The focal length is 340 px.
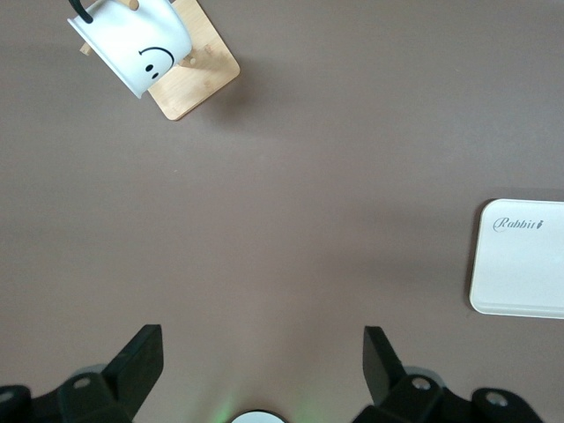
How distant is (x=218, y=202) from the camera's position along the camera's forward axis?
64.8 cm

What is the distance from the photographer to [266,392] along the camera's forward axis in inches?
27.81

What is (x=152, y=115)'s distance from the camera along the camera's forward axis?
2.063 feet

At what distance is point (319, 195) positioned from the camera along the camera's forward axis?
2.086 feet

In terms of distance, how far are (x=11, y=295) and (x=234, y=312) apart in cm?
46.8

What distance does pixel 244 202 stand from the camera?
645 mm

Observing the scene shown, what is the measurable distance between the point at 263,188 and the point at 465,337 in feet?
1.609

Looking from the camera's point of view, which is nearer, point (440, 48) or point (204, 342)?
point (440, 48)

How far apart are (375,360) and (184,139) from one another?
0.585 m

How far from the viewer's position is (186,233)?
66.1 centimetres

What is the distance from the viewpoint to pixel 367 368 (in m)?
0.142

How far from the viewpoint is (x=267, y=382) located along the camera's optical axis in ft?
2.304

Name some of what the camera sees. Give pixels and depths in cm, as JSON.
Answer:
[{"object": "white smiley cup", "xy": [132, 45], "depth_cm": 33.2}, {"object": "cream tray", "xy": [520, 265], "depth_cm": 63.2}]

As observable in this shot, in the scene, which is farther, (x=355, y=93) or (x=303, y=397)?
(x=303, y=397)

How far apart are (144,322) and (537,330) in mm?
775

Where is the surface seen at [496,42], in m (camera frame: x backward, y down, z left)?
(-0.579, -0.295, -0.362)

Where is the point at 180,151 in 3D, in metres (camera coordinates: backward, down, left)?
(-0.637, -0.120, 0.195)

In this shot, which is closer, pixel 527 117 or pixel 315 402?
pixel 527 117
